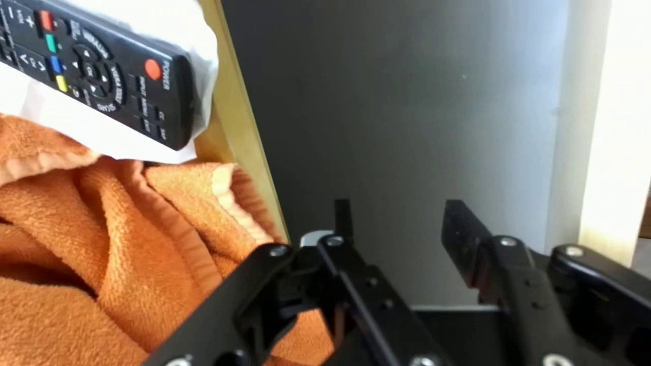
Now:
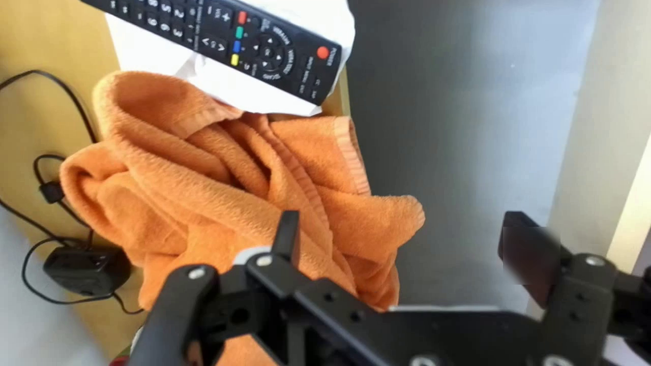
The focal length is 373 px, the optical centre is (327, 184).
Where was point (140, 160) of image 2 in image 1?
out of view
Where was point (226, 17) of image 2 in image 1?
[30, 21]
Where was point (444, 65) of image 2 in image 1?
[454, 74]
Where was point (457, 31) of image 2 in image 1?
[470, 25]
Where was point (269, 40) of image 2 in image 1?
[86, 53]
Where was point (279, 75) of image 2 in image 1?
[114, 105]
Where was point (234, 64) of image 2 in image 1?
[63, 90]
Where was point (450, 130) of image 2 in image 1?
[470, 161]
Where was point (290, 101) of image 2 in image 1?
[143, 143]
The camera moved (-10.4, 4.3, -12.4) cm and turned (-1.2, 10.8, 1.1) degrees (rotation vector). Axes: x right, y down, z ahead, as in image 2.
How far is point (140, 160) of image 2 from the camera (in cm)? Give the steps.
In image 1: out of view, so can't triangulate
Depth ≈ 22.8 cm
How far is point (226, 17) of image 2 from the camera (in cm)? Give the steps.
In image 1: (30, 21)
Lens distortion: small
With the camera's turn undone = (30, 21) rotated by (1.2, -10.8, -1.1) degrees = (-116, -15)
Disparity in x = -116 − 226 = -342 px
Pixels from centre = -116 − 327 = -443 px
Depth = (focal length × move right − pixels from centre × move ahead) / disparity = (373 × (-10.4) − (-443) × (-12.4)) / (-342) = (-3879.2 − 5493.2) / (-342) = -9372.4 / (-342) = 27.4 cm
